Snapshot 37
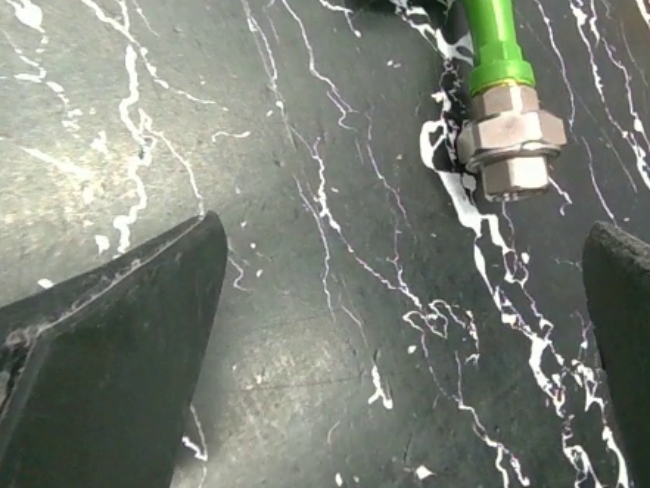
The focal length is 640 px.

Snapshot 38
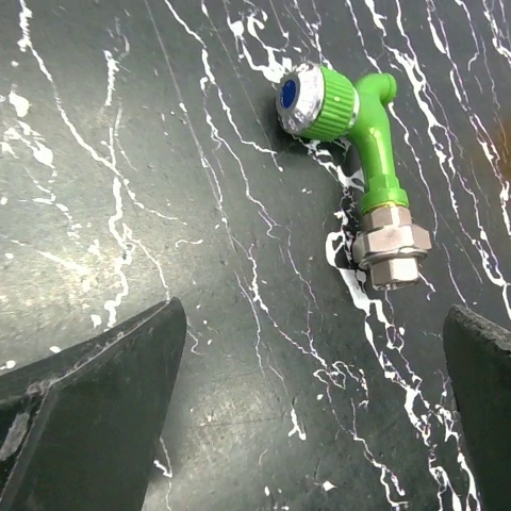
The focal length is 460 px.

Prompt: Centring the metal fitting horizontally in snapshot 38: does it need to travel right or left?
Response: Left

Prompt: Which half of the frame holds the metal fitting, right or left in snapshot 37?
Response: Right

